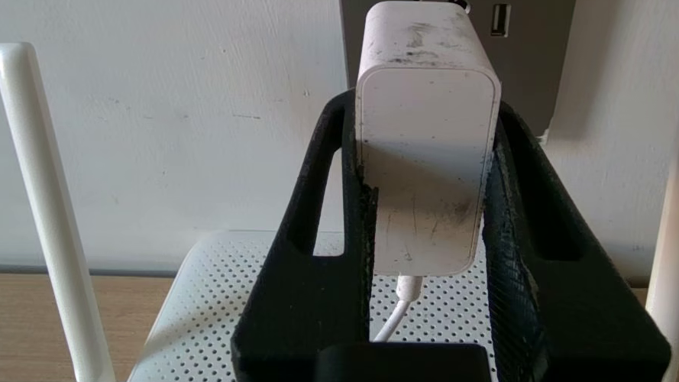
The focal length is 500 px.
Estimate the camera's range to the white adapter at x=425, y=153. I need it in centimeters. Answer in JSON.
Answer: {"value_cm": 10.9}
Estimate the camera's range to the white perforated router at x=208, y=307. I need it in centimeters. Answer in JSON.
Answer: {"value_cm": 24.0}
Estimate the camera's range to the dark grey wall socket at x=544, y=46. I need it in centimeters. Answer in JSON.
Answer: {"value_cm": 19.5}
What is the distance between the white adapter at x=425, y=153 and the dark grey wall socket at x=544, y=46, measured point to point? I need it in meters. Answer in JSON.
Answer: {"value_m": 0.109}
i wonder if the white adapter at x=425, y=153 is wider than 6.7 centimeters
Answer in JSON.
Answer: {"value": false}
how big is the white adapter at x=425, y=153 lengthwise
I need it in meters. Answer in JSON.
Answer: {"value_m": 0.071}
